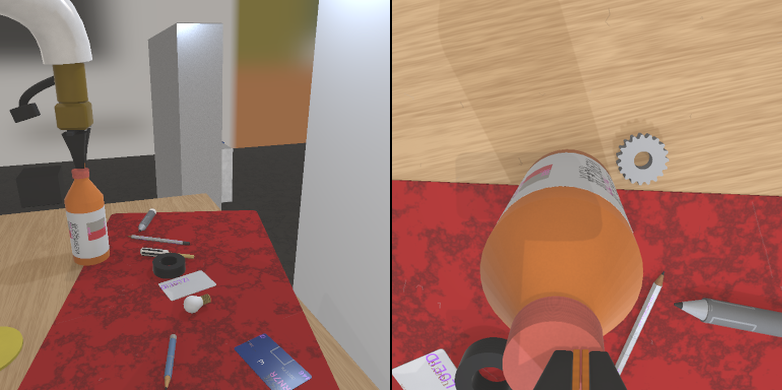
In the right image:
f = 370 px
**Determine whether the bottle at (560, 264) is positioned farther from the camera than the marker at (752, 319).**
no

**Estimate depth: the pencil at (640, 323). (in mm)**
301 mm

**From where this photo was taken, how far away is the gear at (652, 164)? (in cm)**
26.2 cm

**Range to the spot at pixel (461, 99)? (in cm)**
25.8 cm

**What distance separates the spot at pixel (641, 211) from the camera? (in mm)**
283 mm

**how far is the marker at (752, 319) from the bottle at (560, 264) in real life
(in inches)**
8.8 in

